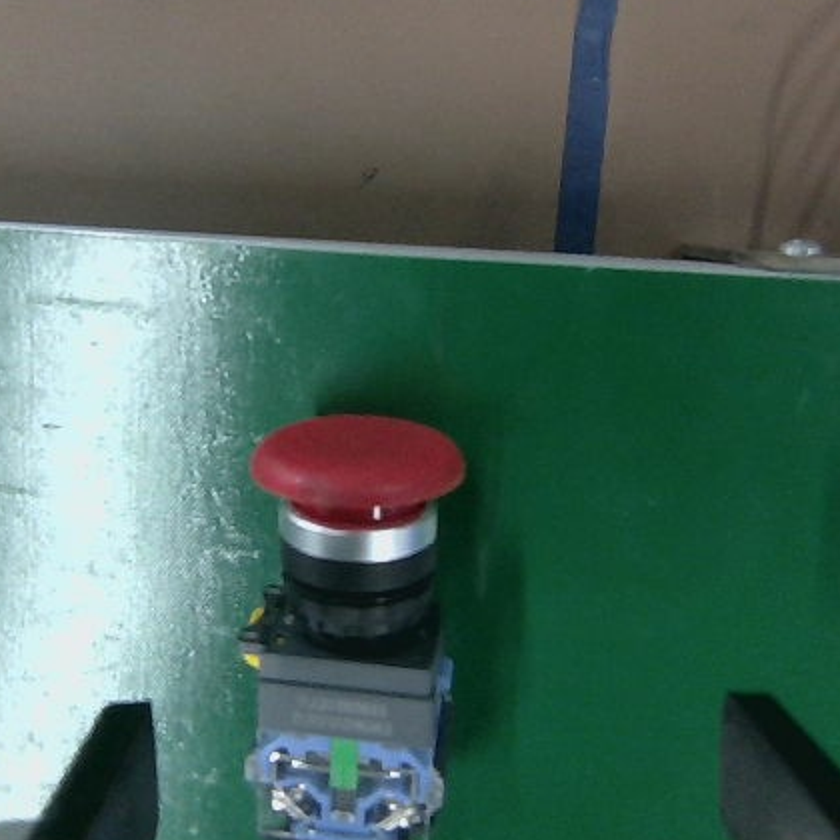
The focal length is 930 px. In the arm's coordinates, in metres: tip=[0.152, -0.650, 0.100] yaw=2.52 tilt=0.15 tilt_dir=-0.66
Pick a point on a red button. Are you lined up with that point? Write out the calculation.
Red button: pixel (349, 469)
Where the gripper would land: (435, 703)
Gap right in the image ≈ -0.015 m
Gap up in the image ≈ 0.042 m
Image right, in the arm's axes = (cos(yaw), sin(yaw)) = (cos(2.52), sin(2.52)) = (-0.813, 0.582)
Image up, in the arm's axes = (-sin(yaw), cos(yaw)) = (-0.582, -0.813)
Move = gap right * image right + gap up * image up = -0.015 * (-0.813, 0.582) + 0.042 * (-0.582, -0.813) = (-0.012, -0.043) m
Goal = tip + move = (0.152, -0.650) + (-0.012, -0.043) = (0.140, -0.693) m
Distance to move = sqrt((-0.012)^2 + (-0.043)^2) = 0.045 m
Lined up (within 0.02 m)? 0.045 >= 0.02, so no
